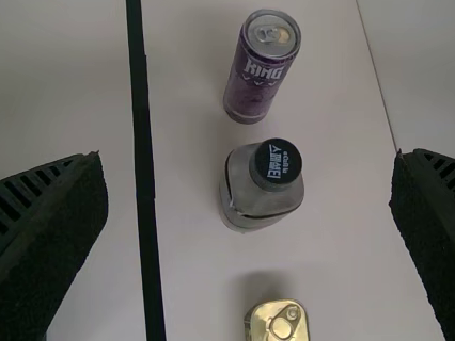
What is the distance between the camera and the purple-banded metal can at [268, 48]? Approximately 377 millimeters
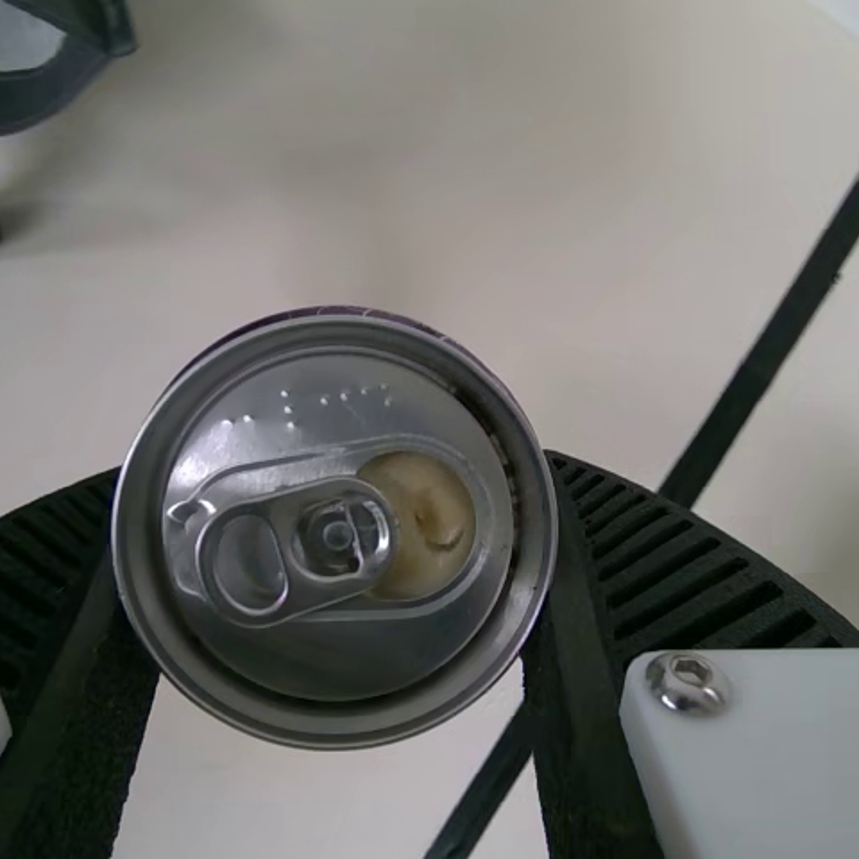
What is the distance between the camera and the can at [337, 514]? Approximately 86 millimeters
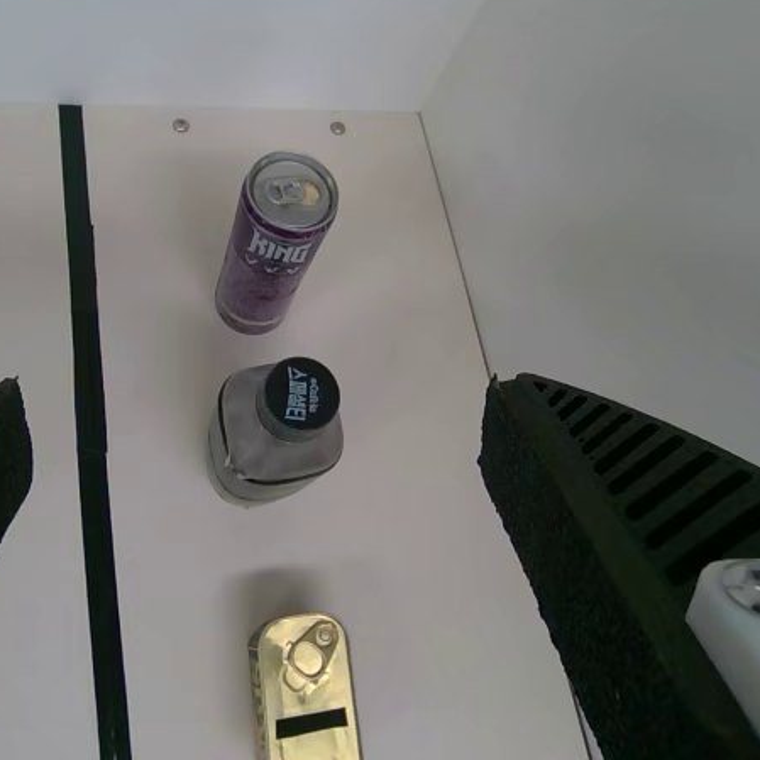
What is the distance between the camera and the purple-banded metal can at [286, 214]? Approximately 377 millimeters
